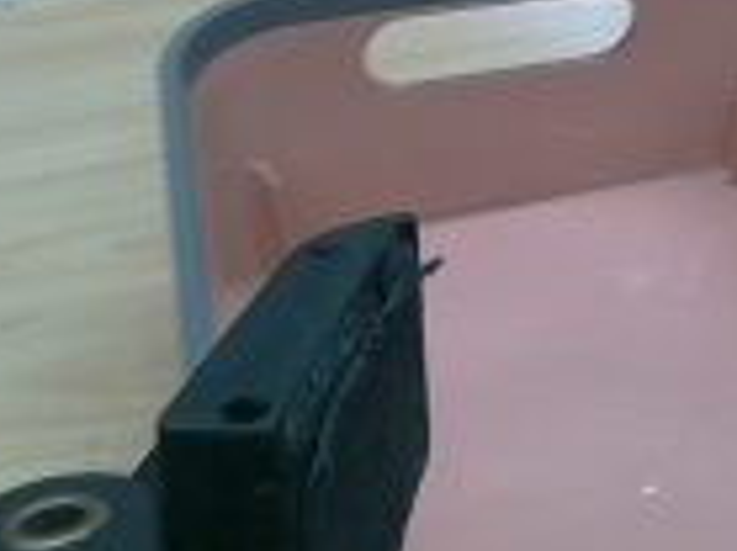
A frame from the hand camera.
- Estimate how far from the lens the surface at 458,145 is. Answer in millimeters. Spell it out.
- three hundred sixty-five millimetres
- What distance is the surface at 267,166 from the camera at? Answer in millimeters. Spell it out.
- three hundred fifty-one millimetres
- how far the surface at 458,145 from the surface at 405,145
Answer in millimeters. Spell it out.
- seventeen millimetres
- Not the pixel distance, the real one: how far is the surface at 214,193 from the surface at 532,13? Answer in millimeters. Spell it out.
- two hundred twenty millimetres
